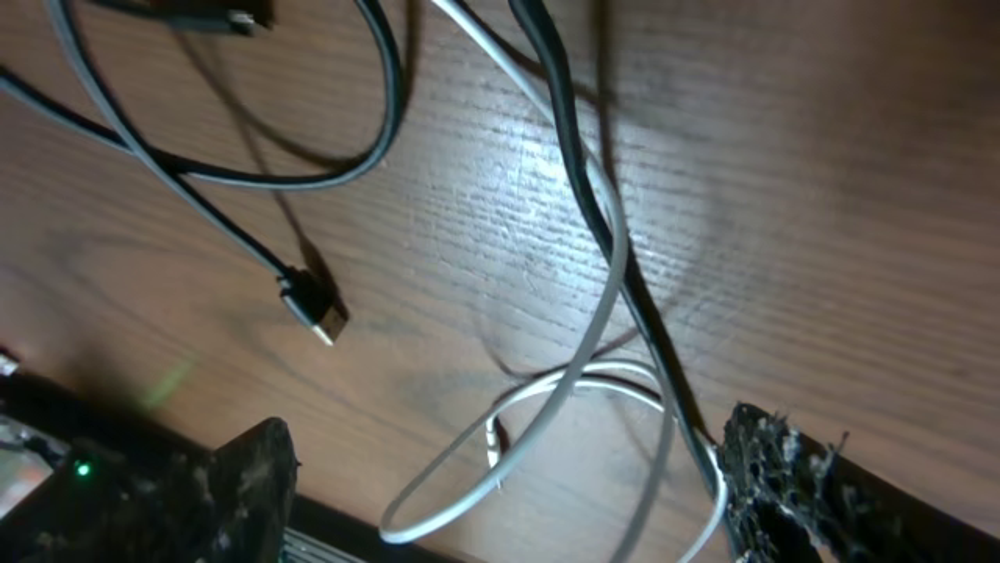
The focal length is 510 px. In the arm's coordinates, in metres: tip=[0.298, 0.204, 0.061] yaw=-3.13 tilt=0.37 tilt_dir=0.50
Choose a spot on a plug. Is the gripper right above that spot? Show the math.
Plug: at (307, 296)
Spot straight below the gripper: (575, 265)
Offset right in the picture: about -0.101 m
Offset up in the picture: about -0.033 m
Picture right, in the arm's axes = (cos(yaw), sin(yaw)) = (cos(-3.13), sin(-3.13)) = (-1.000, -0.012)
Picture up, in the arm's axes = (-sin(yaw), cos(yaw)) = (0.012, -1.000)
Move = offset right * picture right + offset up * picture up = -0.101 * (-1.000, -0.012) + (-0.033) * (0.012, -1.000) = (0.101, 0.034) m
Target = tip + move = (0.298, 0.204) + (0.101, 0.034) = (0.399, 0.238) m
Length of the move = sqrt(0.101^2 + 0.034^2) = 0.107 m
Lined up (within 0.02 m)? 0.107 >= 0.02, so no
